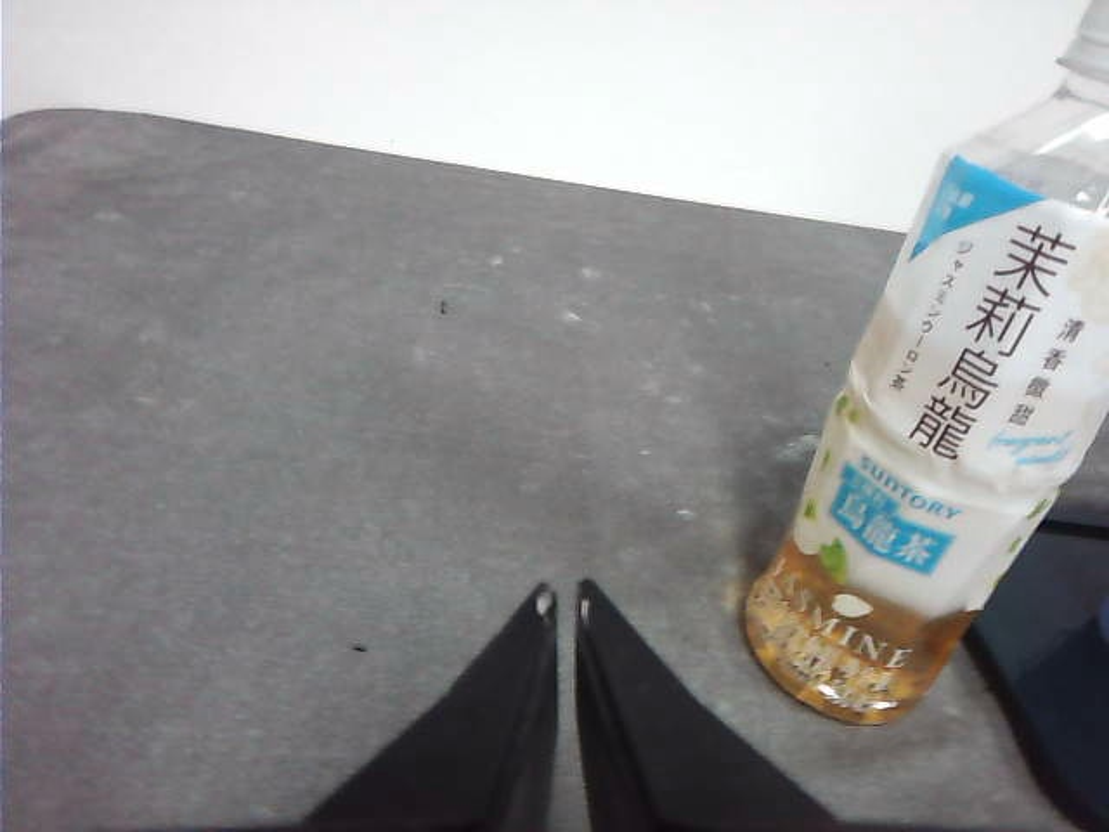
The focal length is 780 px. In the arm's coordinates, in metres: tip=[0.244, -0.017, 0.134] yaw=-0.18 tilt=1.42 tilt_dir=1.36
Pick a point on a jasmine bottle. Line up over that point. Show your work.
Jasmine bottle: at (926, 434)
Going straight down, the gripper lands: below the image
Error right in the image ~ 0.093 m
Error up in the image ~ 0.082 m
Image right, in the arm's axes = (cos(yaw), sin(yaw)) = (cos(-0.18), sin(-0.18)) = (0.984, -0.179)
Image up, in the arm's axes = (-sin(yaw), cos(yaw)) = (0.179, 0.984)
Move = error right * image right + error up * image up = 0.093 * (0.984, -0.179) + 0.082 * (0.179, 0.984) = (0.106, 0.064) m
Target = tip + move = (0.244, -0.017) + (0.106, 0.064) = (0.350, 0.047) m
Distance to move = sqrt(0.106**2 + 0.064**2) = 0.124 m
Lined up before the move (within 0.02 m)? 0.124 >= 0.02, so no
